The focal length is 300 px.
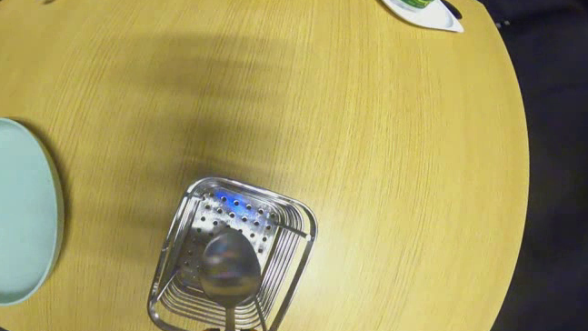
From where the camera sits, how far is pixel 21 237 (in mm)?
190

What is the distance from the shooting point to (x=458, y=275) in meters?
0.28

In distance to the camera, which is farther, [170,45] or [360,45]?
[360,45]

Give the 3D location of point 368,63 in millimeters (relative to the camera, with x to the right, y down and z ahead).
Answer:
(83, -127, 297)

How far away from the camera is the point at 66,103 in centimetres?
22.8

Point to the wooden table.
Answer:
[373, 134]

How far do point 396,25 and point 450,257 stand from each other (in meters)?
0.32

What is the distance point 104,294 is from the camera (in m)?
0.20

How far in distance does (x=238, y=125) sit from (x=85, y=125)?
5.71 inches

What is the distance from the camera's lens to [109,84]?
0.789 feet

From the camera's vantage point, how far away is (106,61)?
0.803 feet

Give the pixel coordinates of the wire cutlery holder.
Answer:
(283, 216)

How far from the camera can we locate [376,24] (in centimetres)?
31.4

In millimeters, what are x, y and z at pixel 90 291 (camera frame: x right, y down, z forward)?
(-183, 127, 201)

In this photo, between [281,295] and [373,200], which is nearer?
[281,295]

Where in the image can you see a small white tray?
(439, 17)

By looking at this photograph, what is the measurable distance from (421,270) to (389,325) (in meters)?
0.07

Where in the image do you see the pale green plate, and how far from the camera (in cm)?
(17, 207), 19.5 cm

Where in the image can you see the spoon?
(230,269)

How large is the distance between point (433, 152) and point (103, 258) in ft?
1.14

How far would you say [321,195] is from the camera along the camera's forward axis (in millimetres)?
260
